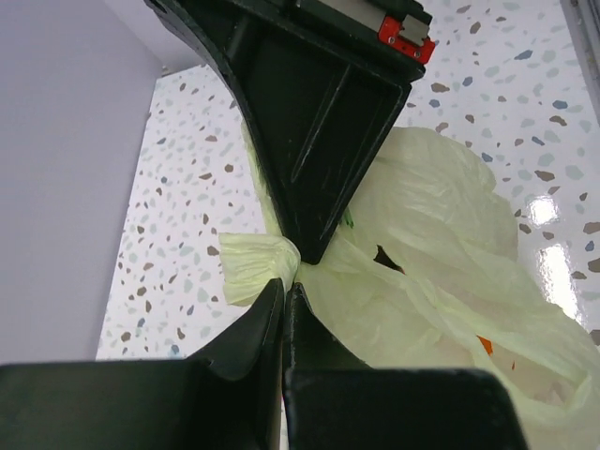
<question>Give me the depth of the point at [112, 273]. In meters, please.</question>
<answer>0.620 meters.</answer>
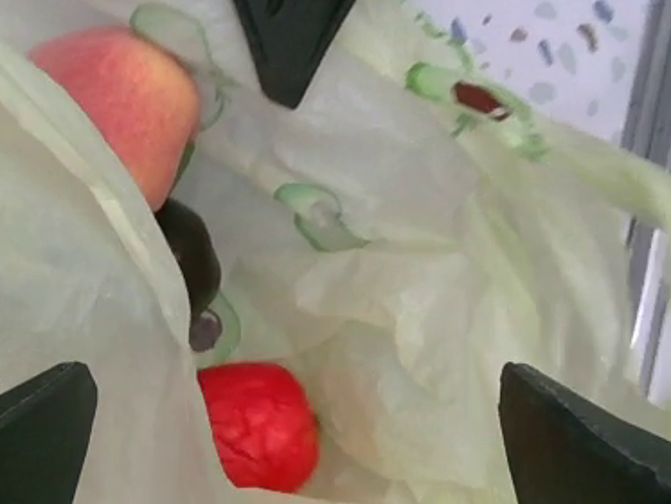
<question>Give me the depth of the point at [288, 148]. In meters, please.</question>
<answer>0.290 meters.</answer>
